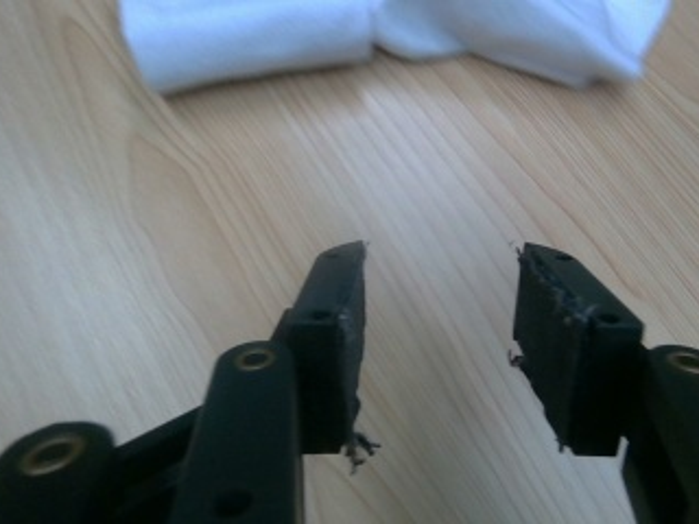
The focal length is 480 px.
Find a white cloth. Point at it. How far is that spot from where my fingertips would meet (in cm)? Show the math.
Where the fingertips would meet: pixel (432, 289), depth ≈ 11.2 cm
White cloth: pixel (204, 42), depth ≈ 16.9 cm
Ahead = object depth − fingertip depth = 16.9 − 11.2 = 5.7 cm
Right of the fingertips ≈ -7.7 cm
Down from the fingertips ≈ -8.5 cm
Total distance = √(ahead² + right² + down²) = √(5.7² + (-7.7)² + (-8.5)²) = 12.8 cm
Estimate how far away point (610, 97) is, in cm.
20.7
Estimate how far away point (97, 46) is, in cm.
18.1
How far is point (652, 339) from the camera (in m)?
0.174
